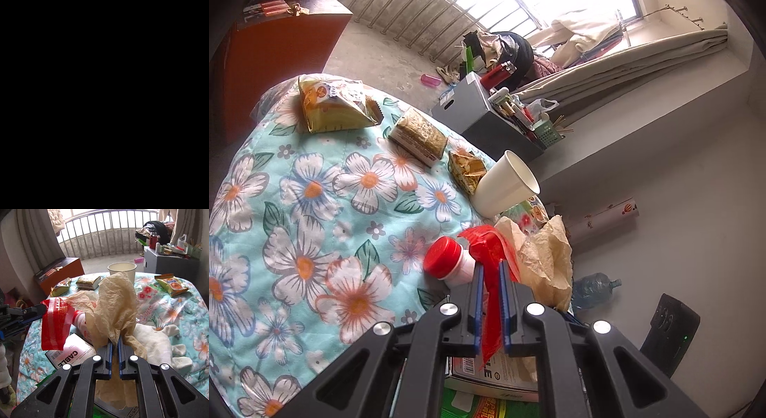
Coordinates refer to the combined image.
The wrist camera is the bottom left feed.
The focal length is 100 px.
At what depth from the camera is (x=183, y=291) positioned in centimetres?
22.7

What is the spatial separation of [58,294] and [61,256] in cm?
100.1

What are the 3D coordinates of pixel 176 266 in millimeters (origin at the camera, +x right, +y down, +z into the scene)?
(670, -460, 670)

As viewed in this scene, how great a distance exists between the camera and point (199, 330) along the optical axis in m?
0.151

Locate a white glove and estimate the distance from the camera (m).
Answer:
(159,337), 0.117 m

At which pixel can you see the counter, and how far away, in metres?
(194, 321), 0.169 metres

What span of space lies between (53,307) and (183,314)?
28.7cm

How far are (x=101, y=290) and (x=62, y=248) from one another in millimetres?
2371

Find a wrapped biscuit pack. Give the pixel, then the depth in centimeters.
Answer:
(88,283), 31.1 centimeters

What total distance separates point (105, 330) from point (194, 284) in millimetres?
1372

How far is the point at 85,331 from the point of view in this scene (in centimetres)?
18.2

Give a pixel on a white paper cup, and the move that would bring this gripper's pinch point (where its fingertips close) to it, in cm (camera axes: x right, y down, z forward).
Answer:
(122, 268), offset (2.9, -16.4, 12.4)

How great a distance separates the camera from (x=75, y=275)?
2.885ft

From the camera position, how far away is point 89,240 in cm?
164.2

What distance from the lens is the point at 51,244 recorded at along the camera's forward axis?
846 millimetres

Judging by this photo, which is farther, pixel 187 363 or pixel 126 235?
pixel 126 235

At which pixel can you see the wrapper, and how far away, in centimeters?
(55,321), 14.4 centimeters

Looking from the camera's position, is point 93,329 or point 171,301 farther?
point 171,301

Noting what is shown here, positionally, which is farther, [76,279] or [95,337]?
[76,279]

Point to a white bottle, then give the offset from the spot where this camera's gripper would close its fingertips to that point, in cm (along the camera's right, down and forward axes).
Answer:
(83,324), offset (-5.9, -1.7, 5.8)

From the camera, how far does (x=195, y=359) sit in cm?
11.8

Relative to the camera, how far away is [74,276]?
87.6cm

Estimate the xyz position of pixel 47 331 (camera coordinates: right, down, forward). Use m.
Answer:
(-0.094, 0.029, 0.139)
